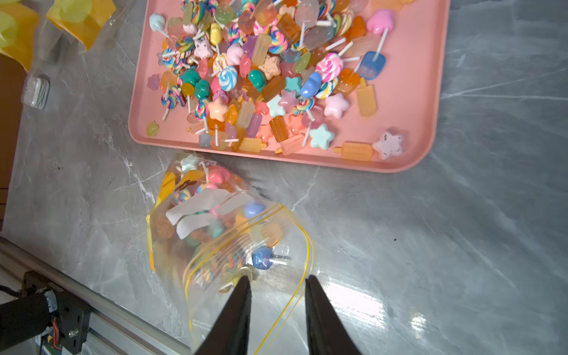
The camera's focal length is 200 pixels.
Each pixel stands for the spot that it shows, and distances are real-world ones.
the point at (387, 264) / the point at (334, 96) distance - 154 mm
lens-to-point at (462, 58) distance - 171 mm
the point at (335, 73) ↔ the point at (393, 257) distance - 166 mm
